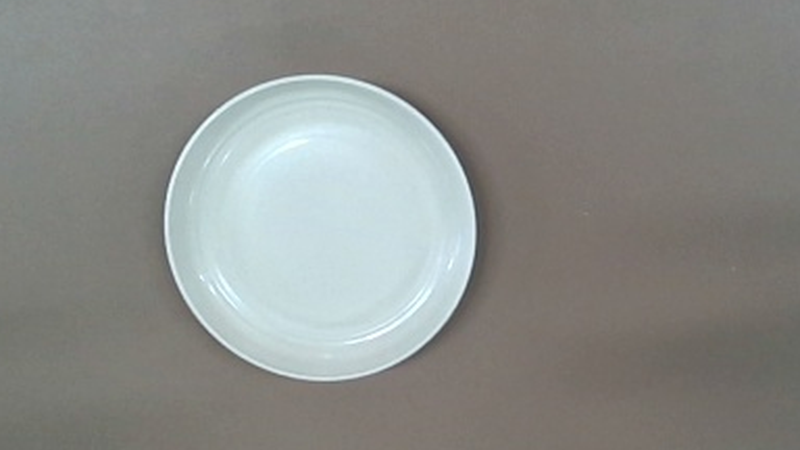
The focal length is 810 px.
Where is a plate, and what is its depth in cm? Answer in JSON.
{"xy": [319, 209], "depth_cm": 53.3}
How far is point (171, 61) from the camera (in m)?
0.514
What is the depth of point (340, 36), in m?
0.511
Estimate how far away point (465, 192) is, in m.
0.512
